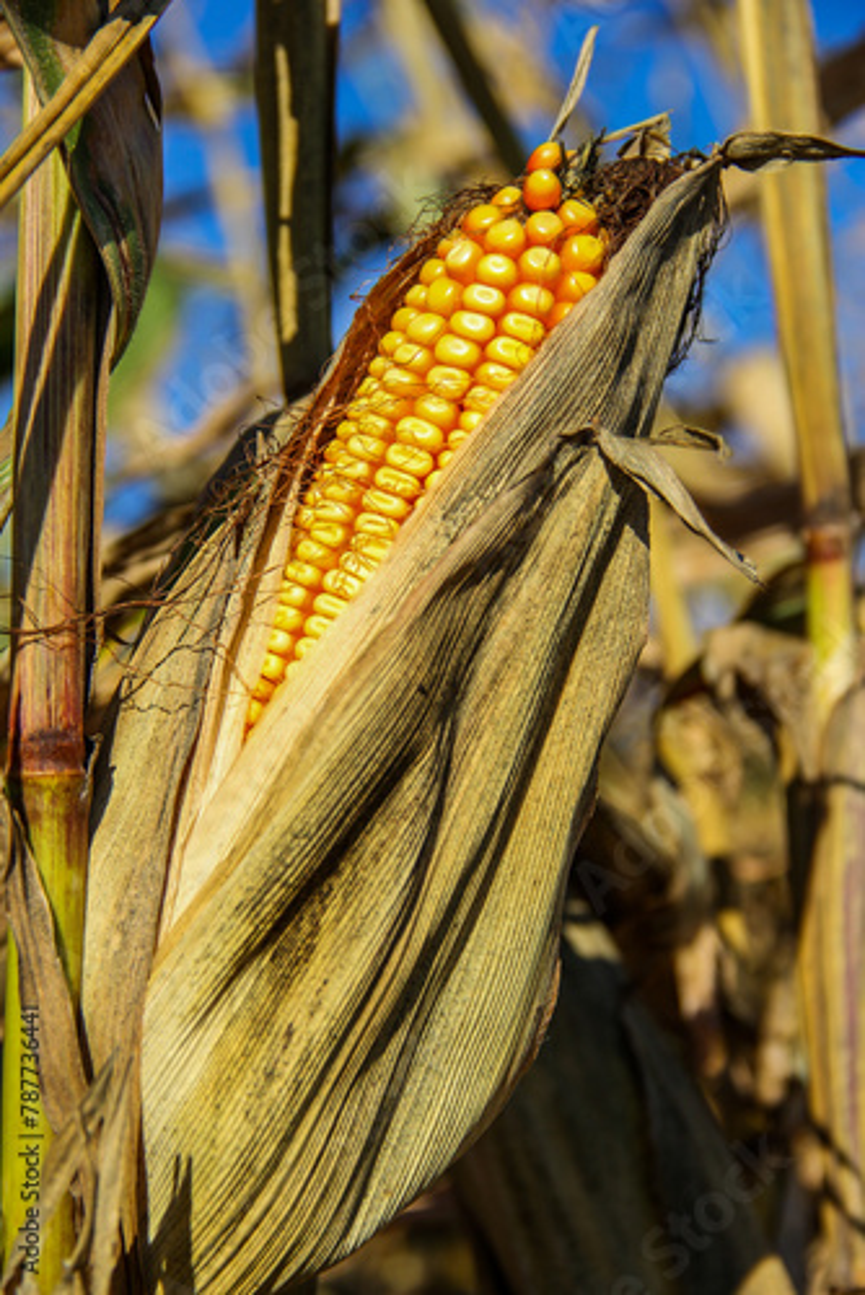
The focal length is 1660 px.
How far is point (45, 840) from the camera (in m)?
0.289
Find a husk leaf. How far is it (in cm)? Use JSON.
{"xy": [397, 824], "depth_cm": 29.0}
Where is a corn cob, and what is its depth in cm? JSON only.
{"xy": [433, 392], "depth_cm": 30.9}
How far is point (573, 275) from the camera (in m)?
0.311
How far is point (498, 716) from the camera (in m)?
0.300
